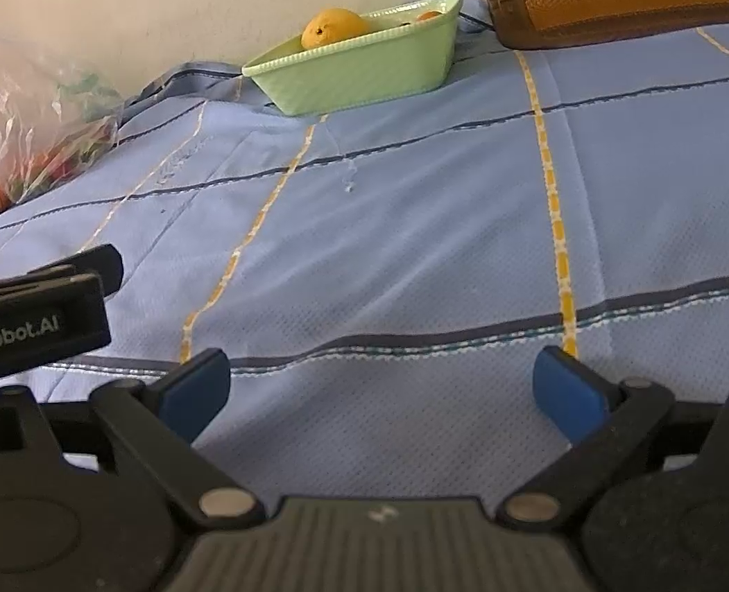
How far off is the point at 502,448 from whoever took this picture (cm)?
14.2 cm, roughly.

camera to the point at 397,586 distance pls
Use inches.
It's 1.8 in away.

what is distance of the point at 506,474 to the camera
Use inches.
Roughly 5.3 in.

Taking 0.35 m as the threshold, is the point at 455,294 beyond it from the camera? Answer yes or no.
No.

